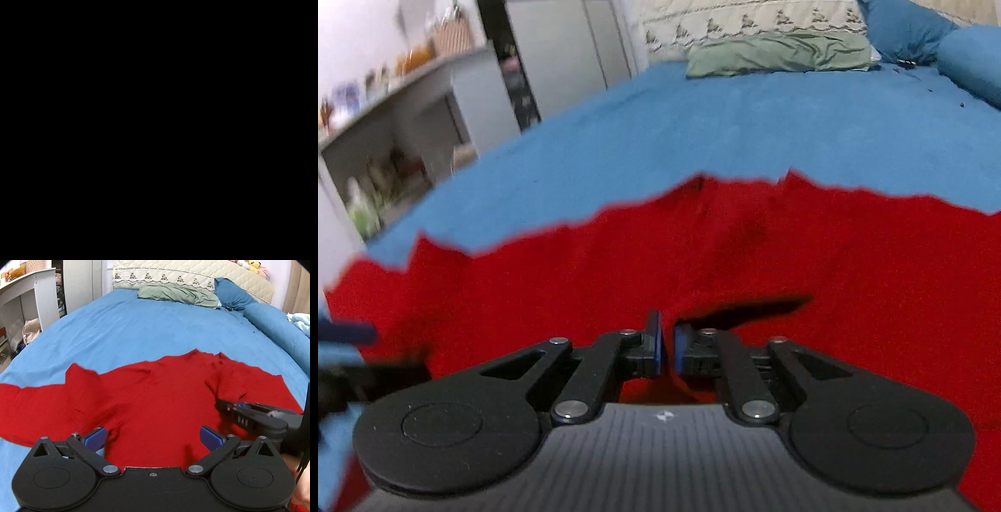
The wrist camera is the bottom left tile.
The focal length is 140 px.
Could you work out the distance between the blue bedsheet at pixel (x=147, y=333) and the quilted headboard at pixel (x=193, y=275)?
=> Looks like 1.142 meters.
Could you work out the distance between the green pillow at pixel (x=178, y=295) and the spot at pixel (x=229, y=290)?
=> Looks like 0.576 meters.
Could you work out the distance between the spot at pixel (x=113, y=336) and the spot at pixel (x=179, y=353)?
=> Looks like 0.187 meters.
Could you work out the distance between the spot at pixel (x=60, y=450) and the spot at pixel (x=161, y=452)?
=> Looks like 0.119 meters.
